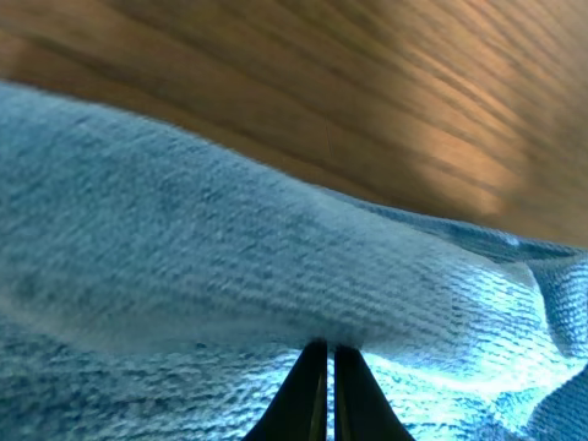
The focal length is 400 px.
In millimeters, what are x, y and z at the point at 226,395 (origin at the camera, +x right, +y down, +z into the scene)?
(-17, 44, 102)

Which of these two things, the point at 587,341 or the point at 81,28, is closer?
the point at 81,28

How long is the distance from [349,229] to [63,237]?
2.59 inches

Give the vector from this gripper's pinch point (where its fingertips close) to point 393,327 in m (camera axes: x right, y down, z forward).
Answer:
(0.021, -0.004, 0.014)

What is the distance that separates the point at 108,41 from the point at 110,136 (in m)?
0.018

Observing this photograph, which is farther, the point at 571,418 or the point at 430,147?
the point at 571,418

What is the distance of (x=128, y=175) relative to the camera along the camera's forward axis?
3.28 inches

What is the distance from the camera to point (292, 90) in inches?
3.93

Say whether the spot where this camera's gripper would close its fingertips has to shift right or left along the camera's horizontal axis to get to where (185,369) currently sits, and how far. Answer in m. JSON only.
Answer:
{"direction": "left", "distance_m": 0.033}

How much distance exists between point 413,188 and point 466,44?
0.050m

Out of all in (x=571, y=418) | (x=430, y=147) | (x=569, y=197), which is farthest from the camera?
(x=569, y=197)

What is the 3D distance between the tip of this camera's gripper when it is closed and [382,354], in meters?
0.026

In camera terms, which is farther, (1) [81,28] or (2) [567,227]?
(2) [567,227]

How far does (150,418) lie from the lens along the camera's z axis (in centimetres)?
9.7

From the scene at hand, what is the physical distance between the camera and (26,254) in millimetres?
79

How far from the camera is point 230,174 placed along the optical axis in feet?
0.306

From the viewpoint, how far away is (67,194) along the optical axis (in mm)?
80

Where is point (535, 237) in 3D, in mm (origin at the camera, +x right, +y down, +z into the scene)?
(108, 7, 169)

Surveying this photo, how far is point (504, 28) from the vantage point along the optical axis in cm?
13.3

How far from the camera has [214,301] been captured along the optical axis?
0.093 metres

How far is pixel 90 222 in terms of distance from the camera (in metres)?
0.082

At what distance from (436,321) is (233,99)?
8.4 cm

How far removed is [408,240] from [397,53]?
5.5 cm

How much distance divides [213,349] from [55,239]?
0.043 meters

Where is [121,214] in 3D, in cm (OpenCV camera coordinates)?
(-3.5, -0.1, 8.4)

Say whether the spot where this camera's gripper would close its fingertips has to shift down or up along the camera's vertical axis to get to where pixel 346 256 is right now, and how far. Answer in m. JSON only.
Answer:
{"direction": "up", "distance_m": 0.024}

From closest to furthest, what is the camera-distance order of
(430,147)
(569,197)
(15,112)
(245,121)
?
(15,112) < (245,121) < (430,147) < (569,197)
